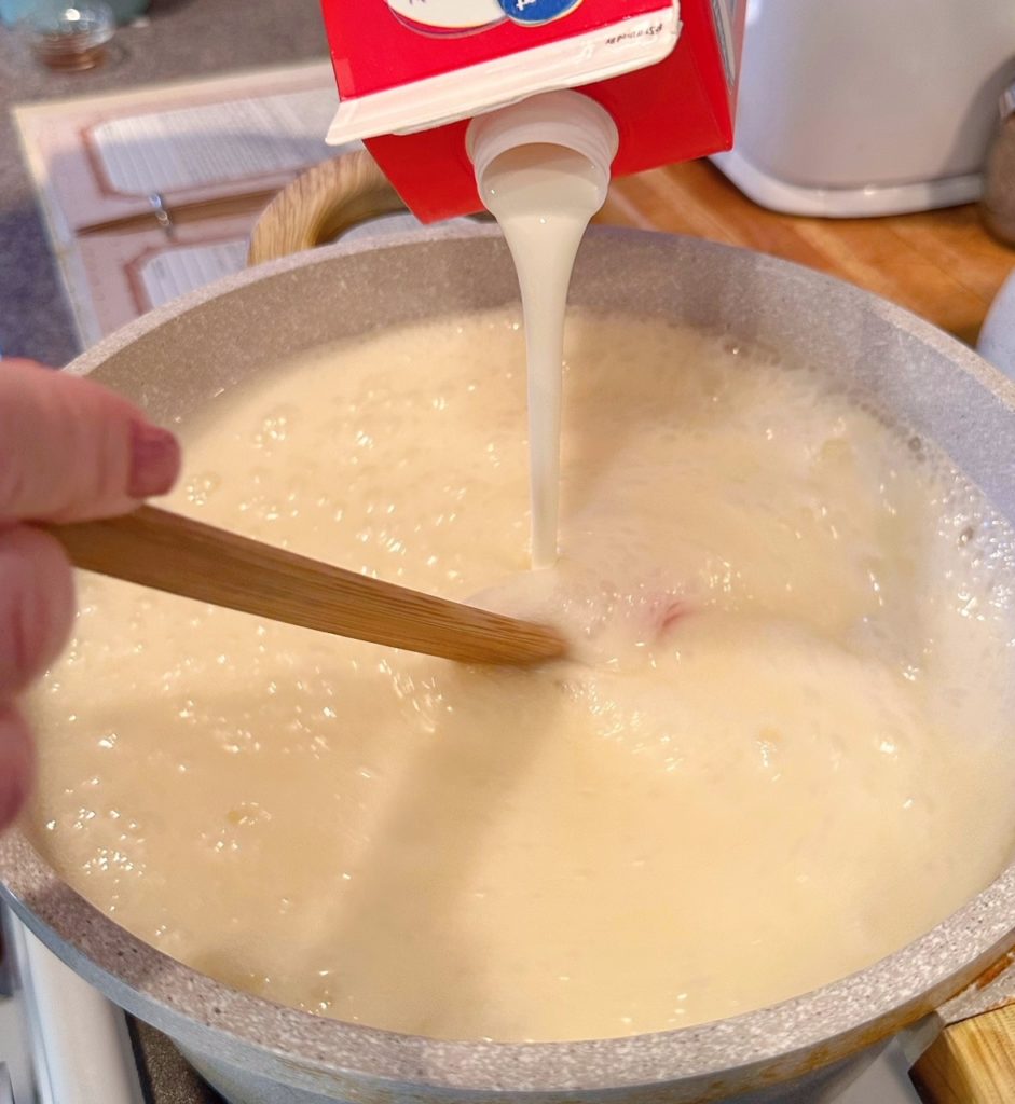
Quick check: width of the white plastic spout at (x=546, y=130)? Approximately 32 mm
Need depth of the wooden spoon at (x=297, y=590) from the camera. Approximately 389 mm
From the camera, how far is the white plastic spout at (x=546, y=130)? Approximately 439 mm
